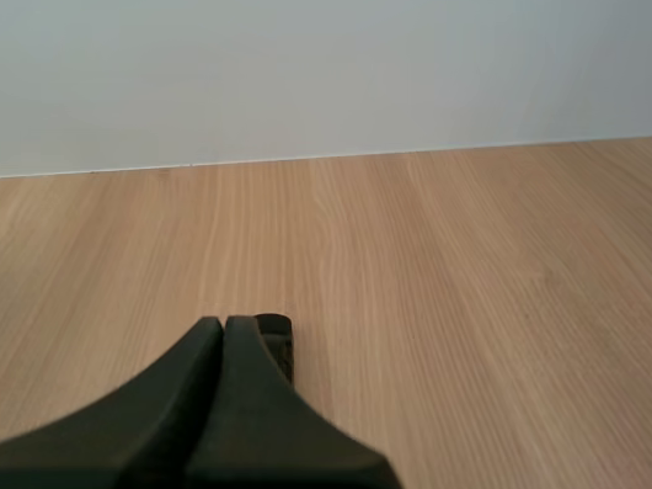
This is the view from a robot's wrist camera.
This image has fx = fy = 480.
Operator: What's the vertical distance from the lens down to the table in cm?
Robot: approximately 22.0 centimetres
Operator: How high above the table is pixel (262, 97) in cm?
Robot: approximately 6.1 centimetres
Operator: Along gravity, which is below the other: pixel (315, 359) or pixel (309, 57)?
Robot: pixel (315, 359)
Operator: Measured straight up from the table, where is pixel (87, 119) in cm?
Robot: approximately 5.3 centimetres
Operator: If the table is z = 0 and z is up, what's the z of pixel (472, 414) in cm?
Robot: approximately 0.0 centimetres
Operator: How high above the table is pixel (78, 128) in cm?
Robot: approximately 4.5 centimetres
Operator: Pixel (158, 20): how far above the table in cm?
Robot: approximately 13.0 centimetres
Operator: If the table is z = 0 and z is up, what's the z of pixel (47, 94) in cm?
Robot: approximately 7.8 centimetres
